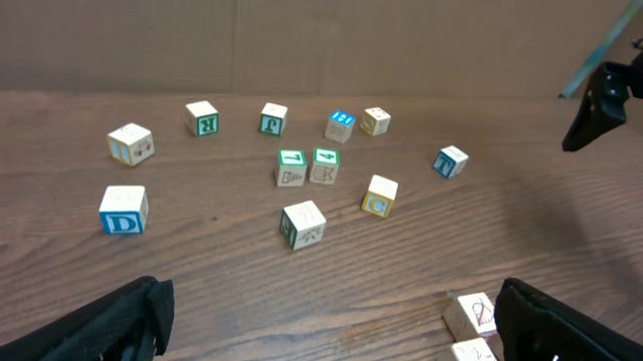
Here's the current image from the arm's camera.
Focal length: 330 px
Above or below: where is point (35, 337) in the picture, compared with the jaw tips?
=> Point (35, 337) appears below the jaw tips in the picture.
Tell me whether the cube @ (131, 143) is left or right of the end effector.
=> Left.
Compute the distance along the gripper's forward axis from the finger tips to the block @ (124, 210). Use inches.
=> Roughly 6.1 inches.
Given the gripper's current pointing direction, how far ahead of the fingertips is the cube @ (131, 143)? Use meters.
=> 0.240 meters in the pointing direction.
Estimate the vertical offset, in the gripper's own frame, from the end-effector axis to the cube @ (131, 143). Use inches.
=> Move 1.5 inches down.
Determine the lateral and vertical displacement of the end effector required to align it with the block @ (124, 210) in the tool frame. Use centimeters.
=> Go 16.1 centimeters left and 6.5 centimeters down.
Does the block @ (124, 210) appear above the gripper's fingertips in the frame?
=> Yes.
